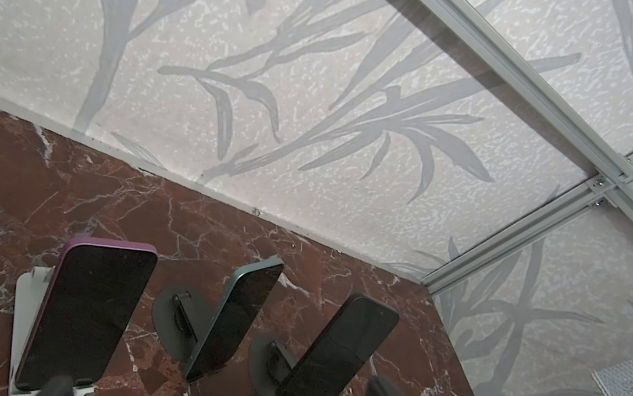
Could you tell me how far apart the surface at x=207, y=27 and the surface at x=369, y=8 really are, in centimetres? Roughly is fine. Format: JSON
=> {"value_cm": 20}
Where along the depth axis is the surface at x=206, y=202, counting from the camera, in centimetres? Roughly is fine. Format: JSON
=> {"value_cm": 58}
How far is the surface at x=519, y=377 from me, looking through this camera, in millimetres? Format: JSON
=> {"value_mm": 844}
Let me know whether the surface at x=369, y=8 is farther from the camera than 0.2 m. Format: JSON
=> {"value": true}
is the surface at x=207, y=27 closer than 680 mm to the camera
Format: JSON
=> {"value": true}
